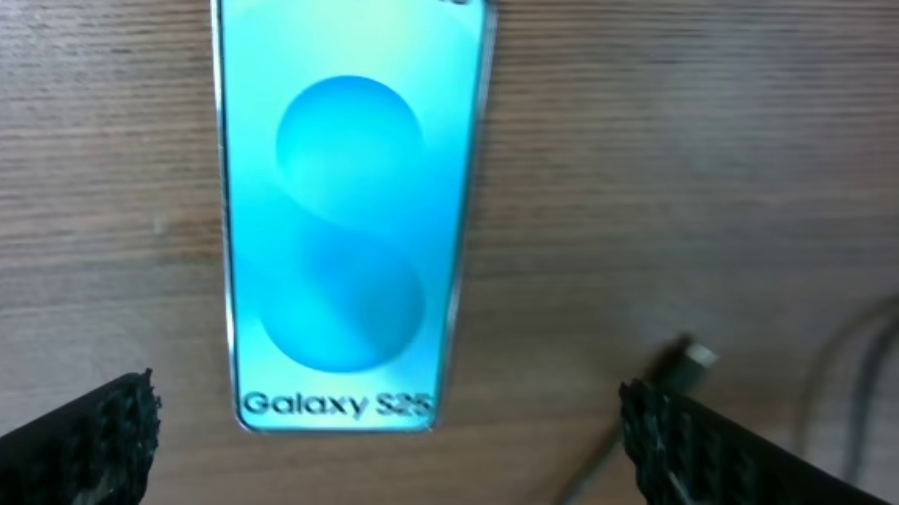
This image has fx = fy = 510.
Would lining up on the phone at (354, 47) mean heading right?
No.
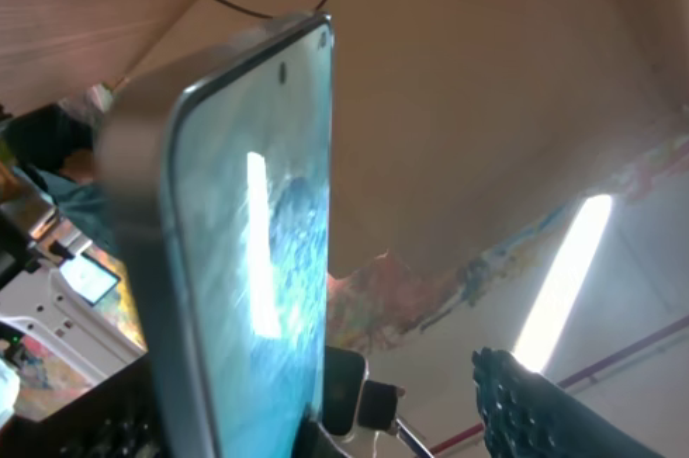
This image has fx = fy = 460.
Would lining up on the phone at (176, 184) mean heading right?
No.
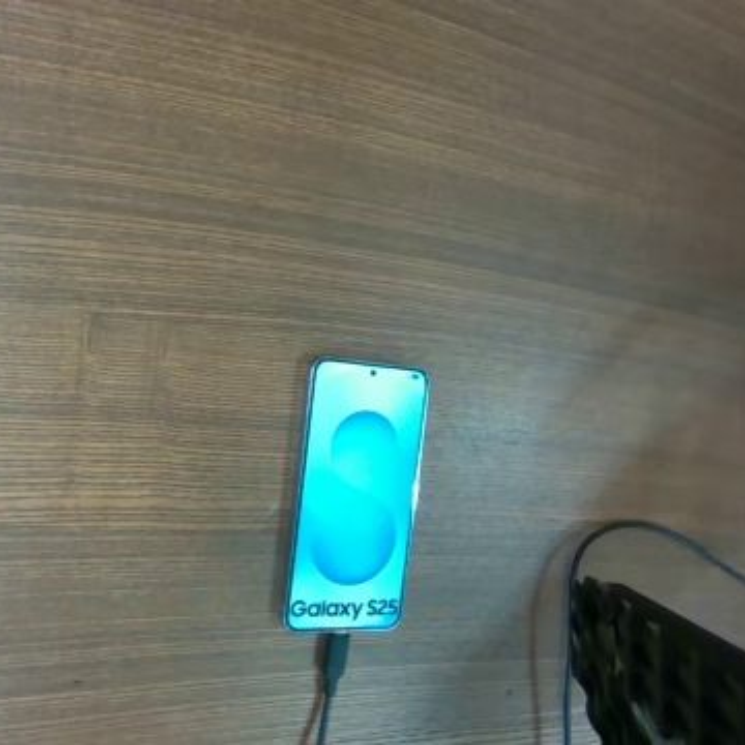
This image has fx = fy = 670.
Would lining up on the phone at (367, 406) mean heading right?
Yes.
